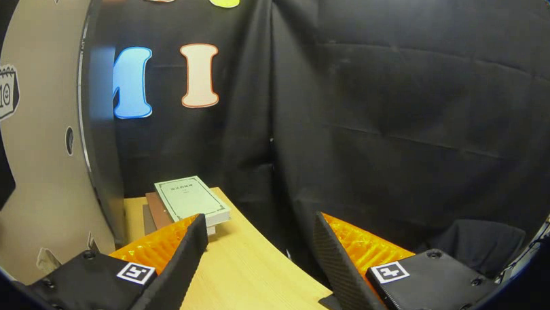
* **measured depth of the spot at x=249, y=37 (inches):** 34.0
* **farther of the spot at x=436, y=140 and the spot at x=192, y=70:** spot at x=192, y=70
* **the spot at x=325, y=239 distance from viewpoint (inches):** 5.0
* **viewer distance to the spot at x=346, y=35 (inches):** 27.8
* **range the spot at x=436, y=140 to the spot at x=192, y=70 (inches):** 39.3
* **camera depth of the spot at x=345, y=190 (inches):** 33.2
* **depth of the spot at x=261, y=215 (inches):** 43.0
